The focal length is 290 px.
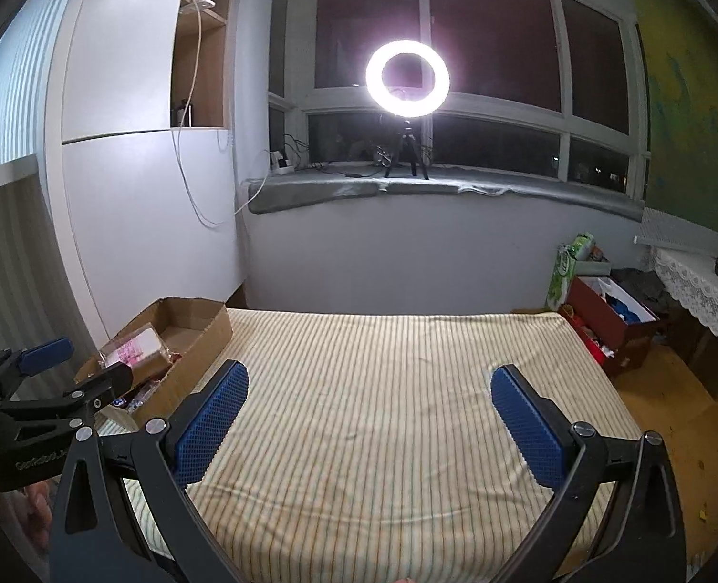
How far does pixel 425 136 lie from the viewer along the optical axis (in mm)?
1372

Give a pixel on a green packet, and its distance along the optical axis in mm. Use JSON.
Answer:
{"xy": [568, 270], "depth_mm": 788}

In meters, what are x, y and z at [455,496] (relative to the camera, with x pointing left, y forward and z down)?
(-0.090, 0.220, 0.197)

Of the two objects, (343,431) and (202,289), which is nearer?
(343,431)

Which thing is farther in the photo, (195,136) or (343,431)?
(195,136)

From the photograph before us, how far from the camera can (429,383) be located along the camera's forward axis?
1.208ft

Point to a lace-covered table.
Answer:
(700,284)

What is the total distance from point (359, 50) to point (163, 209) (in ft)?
4.411

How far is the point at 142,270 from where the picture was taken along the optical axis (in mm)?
473

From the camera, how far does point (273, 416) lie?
321 mm

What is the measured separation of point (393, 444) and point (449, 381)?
0.413 ft

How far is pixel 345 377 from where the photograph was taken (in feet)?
1.258

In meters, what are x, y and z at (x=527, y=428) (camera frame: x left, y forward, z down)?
(-0.053, 0.075, 0.044)

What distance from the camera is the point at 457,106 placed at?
1260mm

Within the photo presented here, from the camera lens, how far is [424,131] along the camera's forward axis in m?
1.360

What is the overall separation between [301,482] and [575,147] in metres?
1.995

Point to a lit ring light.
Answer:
[407, 78]

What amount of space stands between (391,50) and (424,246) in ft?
2.083

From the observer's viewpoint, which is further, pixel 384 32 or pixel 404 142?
pixel 384 32

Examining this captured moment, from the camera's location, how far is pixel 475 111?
4.137ft

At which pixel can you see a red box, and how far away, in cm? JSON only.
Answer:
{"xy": [613, 322], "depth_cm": 57.0}
